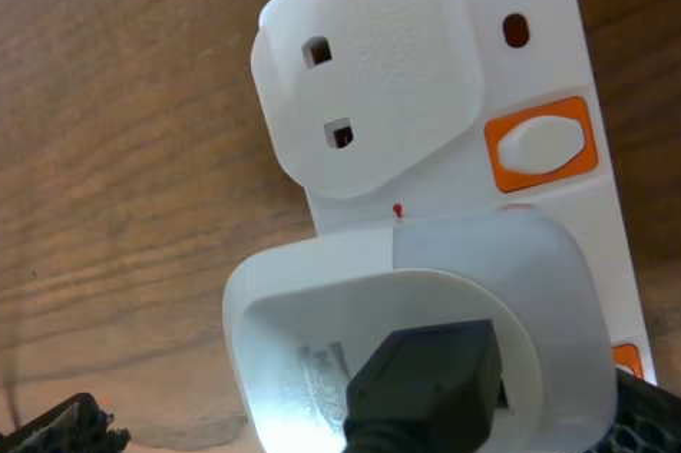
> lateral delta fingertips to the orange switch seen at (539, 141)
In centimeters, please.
Right by 4.5 centimeters.
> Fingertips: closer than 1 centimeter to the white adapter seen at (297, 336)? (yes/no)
No.
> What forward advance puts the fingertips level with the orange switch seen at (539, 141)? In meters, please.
0.023 meters.
